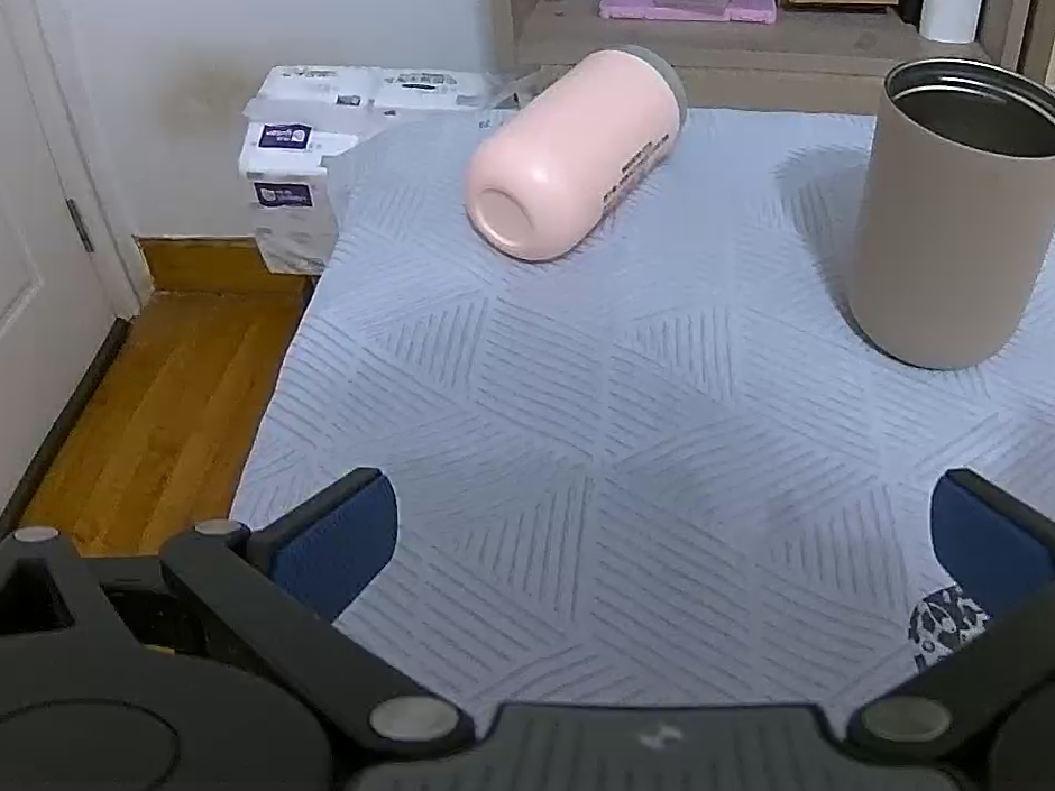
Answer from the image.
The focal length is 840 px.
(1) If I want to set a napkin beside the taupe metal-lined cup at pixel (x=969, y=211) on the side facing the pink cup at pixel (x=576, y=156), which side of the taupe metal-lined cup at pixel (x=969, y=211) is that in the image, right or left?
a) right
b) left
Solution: b
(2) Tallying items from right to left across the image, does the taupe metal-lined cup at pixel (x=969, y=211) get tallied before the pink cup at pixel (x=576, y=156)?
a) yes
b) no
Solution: a
